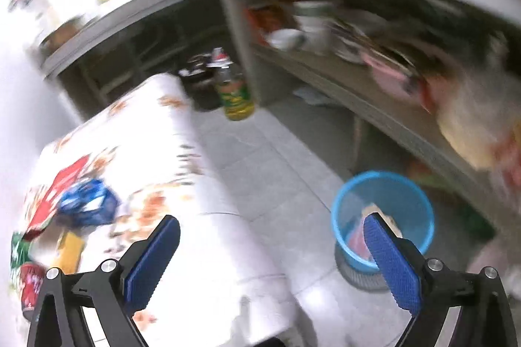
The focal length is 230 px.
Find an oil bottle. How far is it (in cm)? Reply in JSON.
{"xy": [230, 84], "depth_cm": 101.1}
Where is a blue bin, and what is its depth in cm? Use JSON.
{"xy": [399, 198], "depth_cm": 52.8}
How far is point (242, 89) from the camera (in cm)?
106.1
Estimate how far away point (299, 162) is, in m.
0.877
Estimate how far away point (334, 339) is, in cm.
43.2
